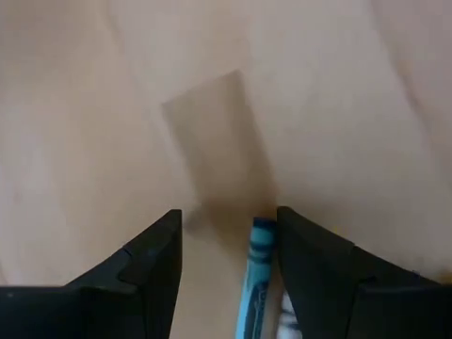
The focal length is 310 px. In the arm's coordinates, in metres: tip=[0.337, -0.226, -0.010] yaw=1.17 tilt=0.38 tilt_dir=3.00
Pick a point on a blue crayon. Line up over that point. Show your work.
Blue crayon: at (256, 273)
Spot straight below the gripper: (231, 225)
Gap right in the image ≈ 0.008 m
Gap up in the image ≈ -0.015 m
Image right, in the arm's axes = (cos(yaw), sin(yaw)) = (cos(1.17), sin(1.17)) = (0.390, 0.921)
Image up, in the arm's axes = (-sin(yaw), cos(yaw)) = (-0.921, 0.390)
Move = gap right · image right + gap up · image up = 0.008 · (0.390, 0.921) + (-0.015) · (-0.921, 0.390) = (0.017, 0.002) m
New position = tip + move = (0.337, -0.226) + (0.017, 0.002) = (0.354, -0.224) m
Distance to move = √(0.017² + 0.002²) = 0.017 m
Lined up before moving (within 0.02 m)? 0.017 < 0.02, so yes
